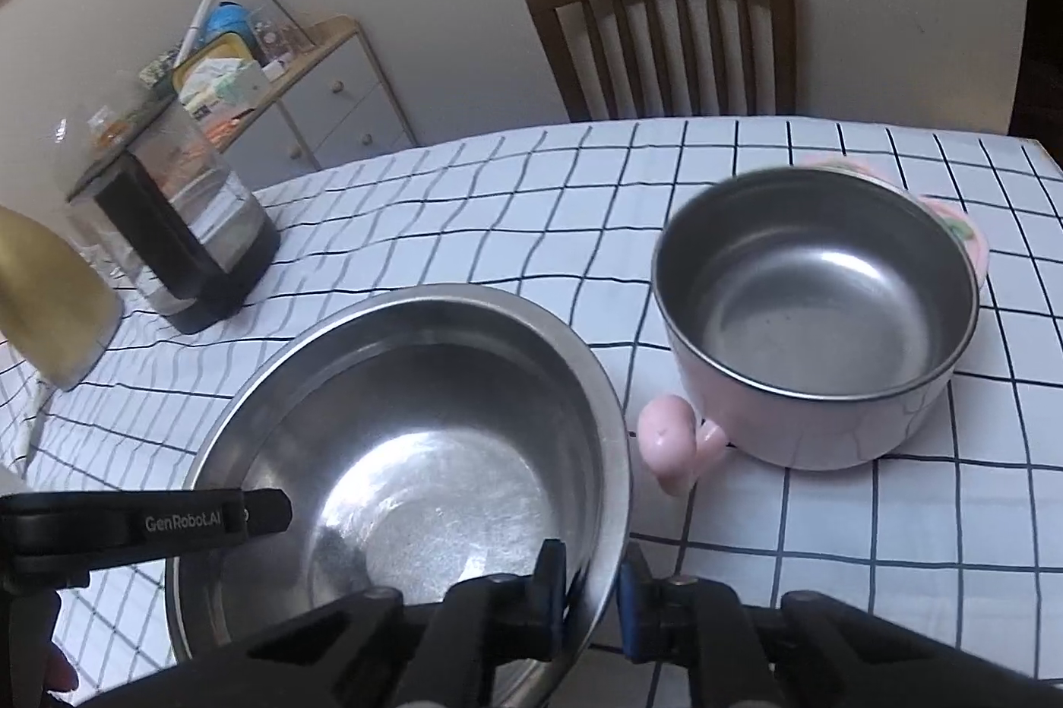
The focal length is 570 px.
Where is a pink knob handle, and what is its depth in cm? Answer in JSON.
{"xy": [672, 437], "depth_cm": 15.9}
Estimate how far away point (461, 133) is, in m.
1.11
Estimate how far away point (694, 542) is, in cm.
21.9
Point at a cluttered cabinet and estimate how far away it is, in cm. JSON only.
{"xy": [299, 102], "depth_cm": 79.0}
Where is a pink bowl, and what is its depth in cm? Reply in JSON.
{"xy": [816, 315], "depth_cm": 23.0}
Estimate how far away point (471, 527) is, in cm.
18.8
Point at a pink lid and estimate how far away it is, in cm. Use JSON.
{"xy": [968, 232], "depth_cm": 18.7}
